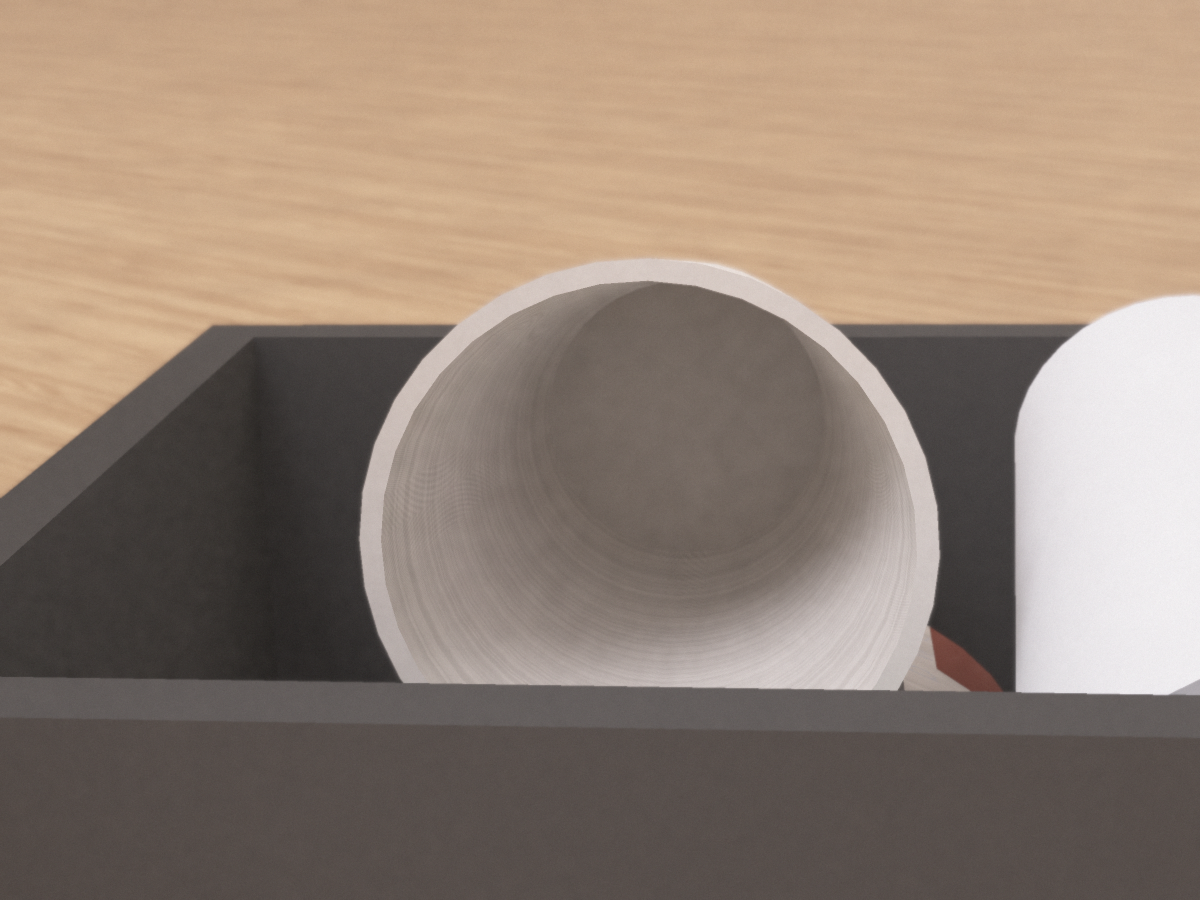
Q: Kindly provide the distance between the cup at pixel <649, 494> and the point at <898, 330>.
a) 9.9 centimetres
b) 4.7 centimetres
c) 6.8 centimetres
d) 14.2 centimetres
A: c
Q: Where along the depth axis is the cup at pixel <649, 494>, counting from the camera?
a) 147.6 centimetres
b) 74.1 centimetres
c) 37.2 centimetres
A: c
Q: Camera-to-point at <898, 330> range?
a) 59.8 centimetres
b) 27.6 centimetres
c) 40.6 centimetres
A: c
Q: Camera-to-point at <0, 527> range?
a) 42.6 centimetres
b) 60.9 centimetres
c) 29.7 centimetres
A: c
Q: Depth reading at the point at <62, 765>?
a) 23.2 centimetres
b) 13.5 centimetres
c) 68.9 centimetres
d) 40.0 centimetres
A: a
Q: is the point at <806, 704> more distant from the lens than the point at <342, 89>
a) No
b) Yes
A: a
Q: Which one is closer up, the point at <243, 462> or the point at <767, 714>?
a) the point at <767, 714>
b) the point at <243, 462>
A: a
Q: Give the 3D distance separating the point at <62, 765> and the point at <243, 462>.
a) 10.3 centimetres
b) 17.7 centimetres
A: b
